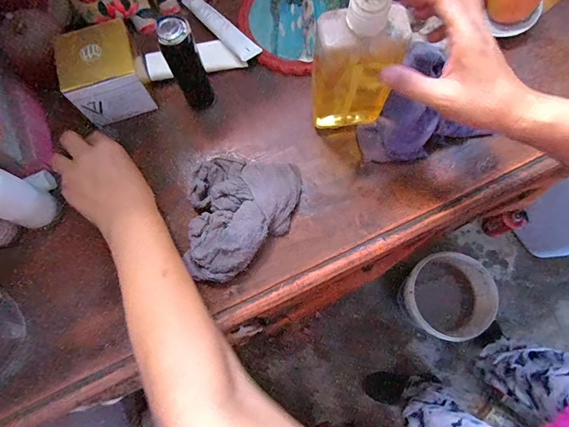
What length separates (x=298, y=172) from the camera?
44.0cm

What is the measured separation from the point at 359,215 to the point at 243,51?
0.885 ft

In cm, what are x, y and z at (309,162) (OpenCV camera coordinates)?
(3.2, -6.5, 45.7)

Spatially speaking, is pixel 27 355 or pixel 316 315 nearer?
pixel 27 355

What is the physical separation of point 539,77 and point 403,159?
0.748 ft

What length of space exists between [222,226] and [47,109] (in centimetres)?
28.4

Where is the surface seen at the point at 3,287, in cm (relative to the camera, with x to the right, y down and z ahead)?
(-30.7, 8.1, 40.1)

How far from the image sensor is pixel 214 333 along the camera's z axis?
0.317 metres

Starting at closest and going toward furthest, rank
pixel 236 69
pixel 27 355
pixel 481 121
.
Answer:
pixel 481 121 < pixel 27 355 < pixel 236 69

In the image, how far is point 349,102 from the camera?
1.439ft

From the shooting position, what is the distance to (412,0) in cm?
33.2

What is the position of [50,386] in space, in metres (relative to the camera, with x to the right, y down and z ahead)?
(-0.252, 0.186, 0.396)

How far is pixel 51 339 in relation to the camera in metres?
0.409

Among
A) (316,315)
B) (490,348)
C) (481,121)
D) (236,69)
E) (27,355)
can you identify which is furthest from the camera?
(316,315)

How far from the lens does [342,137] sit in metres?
0.461

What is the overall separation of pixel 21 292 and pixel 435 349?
1.180 meters

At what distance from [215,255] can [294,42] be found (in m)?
0.312

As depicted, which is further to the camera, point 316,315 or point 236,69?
point 316,315

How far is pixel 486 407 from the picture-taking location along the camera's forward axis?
3.731 feet

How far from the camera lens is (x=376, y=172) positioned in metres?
0.446

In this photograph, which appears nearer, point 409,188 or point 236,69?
point 409,188

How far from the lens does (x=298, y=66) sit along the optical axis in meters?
0.488

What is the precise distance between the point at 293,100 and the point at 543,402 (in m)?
0.744
